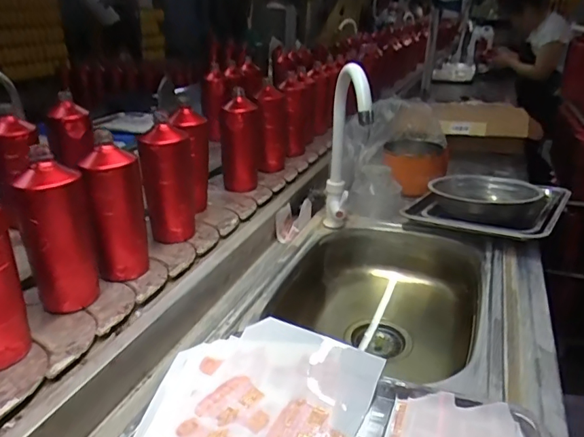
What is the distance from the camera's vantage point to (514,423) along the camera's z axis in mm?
489

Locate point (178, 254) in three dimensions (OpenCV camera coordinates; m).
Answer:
(-0.185, 0.060, 0.805)

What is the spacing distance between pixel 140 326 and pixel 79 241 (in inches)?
6.23

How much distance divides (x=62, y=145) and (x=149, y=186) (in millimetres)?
278

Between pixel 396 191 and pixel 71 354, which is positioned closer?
pixel 71 354

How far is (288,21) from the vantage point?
268.8cm

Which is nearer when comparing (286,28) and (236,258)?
(236,258)

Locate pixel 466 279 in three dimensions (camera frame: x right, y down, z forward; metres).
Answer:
(0.314, 0.109, 0.884)

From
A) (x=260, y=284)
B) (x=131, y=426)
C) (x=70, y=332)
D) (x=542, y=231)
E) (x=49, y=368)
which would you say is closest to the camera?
(x=131, y=426)

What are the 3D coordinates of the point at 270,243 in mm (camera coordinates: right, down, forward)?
(-43, 50, 982)

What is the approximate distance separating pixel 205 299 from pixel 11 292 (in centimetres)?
27.5

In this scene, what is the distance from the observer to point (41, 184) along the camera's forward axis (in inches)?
23.86

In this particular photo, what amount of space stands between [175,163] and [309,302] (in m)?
0.388

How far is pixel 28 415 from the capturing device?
0.489m

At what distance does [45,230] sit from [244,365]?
1.000 ft

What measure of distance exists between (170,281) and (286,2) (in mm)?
2267

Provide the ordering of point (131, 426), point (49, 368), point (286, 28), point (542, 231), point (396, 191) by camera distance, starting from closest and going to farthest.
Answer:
point (131, 426) < point (49, 368) < point (542, 231) < point (396, 191) < point (286, 28)

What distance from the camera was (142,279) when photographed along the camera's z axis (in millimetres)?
739

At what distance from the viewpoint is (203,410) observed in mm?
523

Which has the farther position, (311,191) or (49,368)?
(311,191)

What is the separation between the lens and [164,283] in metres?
0.730

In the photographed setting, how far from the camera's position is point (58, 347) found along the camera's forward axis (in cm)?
59.2

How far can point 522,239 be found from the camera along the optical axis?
84.4cm
